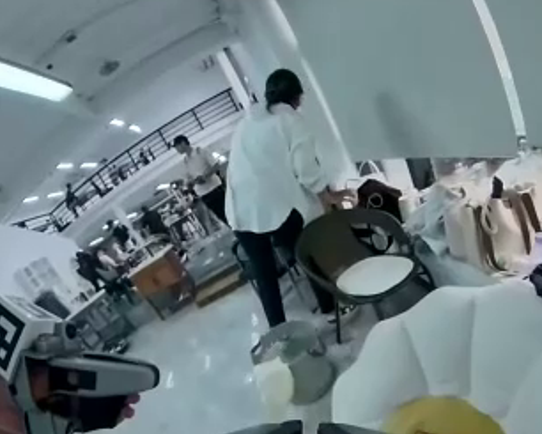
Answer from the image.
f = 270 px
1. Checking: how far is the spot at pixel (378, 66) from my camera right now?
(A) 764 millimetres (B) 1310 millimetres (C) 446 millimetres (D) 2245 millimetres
B
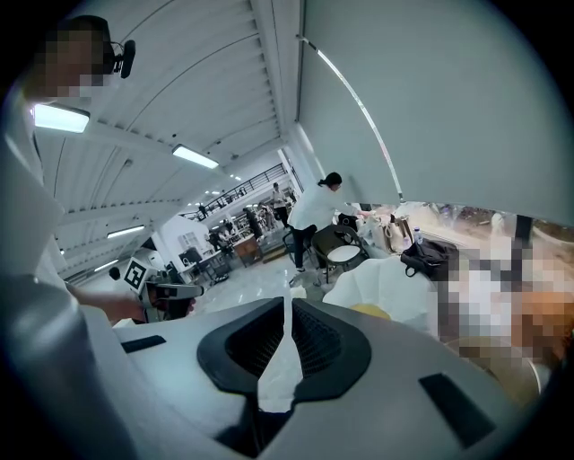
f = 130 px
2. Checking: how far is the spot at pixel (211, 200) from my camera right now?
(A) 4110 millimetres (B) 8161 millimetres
A
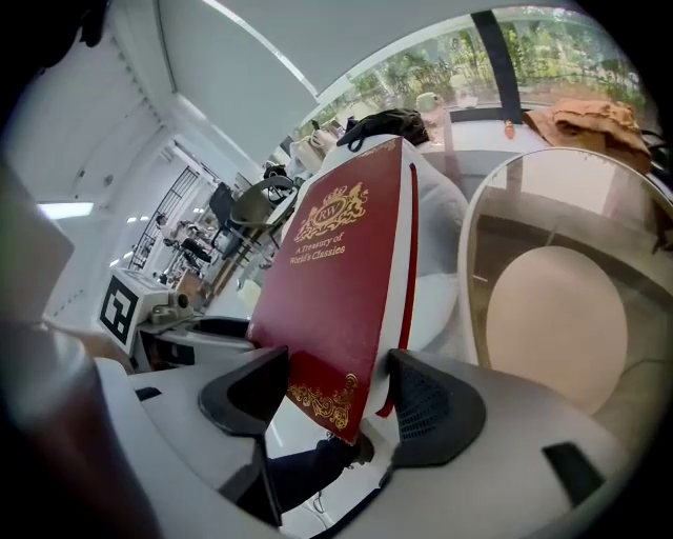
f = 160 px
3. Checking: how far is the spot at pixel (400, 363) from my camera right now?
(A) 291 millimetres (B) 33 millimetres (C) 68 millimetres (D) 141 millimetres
C
